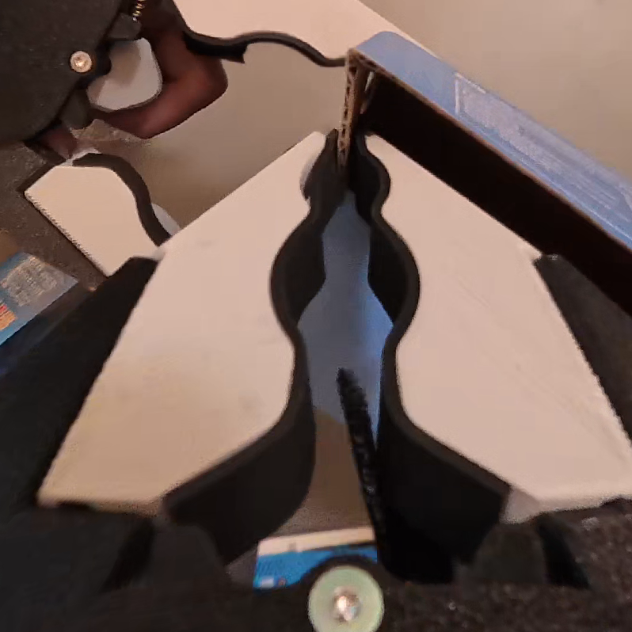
How far does the spot at <479, 309> lie from the point of view of this shot? Answer in millimeters.
Answer:
The camera is 86 millimetres from the spot at <479, 309>.
Measured from the camera, is the spot at <283, 165> farther than the spot at <131, 276>?
Answer:
Yes.
For this image, determine the depth of the spot at <204, 359>. Answer in millimeters.
Answer:
I'd say 81 millimetres.
how far away is the spot at <204, 359> from the spot at <131, 325>
Answer in millimeters.
Answer:
I'd say 12 millimetres.
Less than 100 millimetres from the camera: is that where the spot at <313, 308> is?
Answer:
No.
For this image, determine the depth of the spot at <498, 264>. Answer in millimeters.
Answer:
It's roughly 92 millimetres from the lens.
